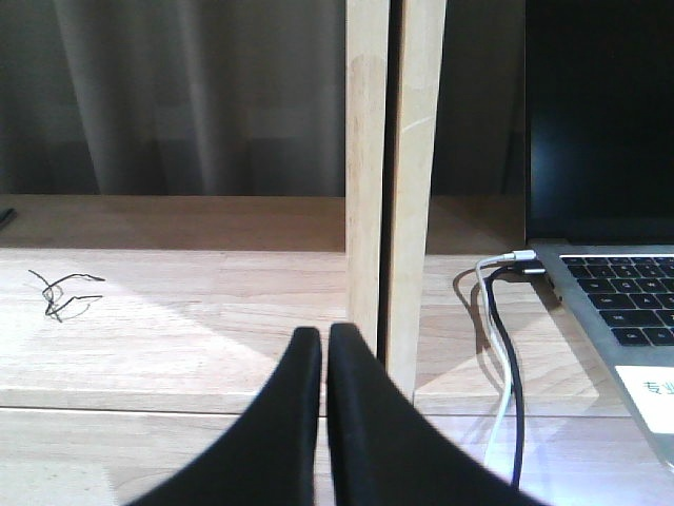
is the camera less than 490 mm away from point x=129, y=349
Yes
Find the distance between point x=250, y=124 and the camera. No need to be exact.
65 cm
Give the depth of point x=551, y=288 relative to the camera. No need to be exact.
42 cm
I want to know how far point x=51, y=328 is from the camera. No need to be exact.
39 cm
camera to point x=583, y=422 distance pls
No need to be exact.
33 cm
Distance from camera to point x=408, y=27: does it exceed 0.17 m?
Yes
